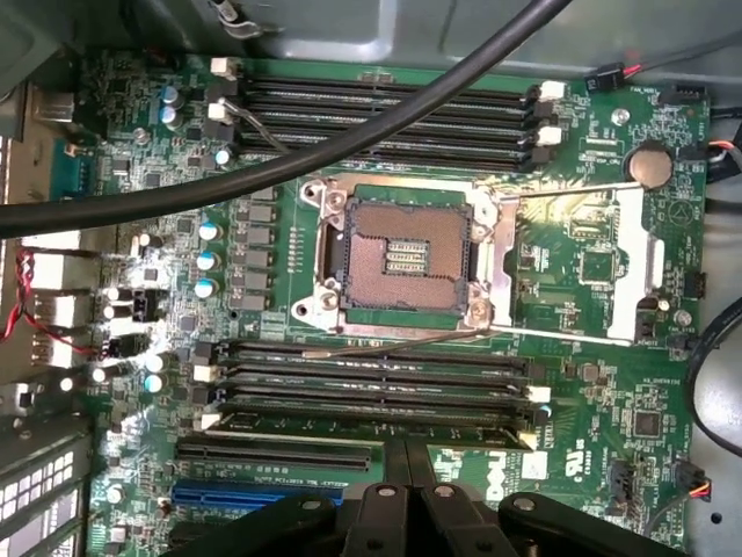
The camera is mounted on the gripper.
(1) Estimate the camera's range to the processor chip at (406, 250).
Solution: approx. 21.7 centimetres
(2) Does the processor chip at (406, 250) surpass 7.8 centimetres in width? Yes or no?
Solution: no
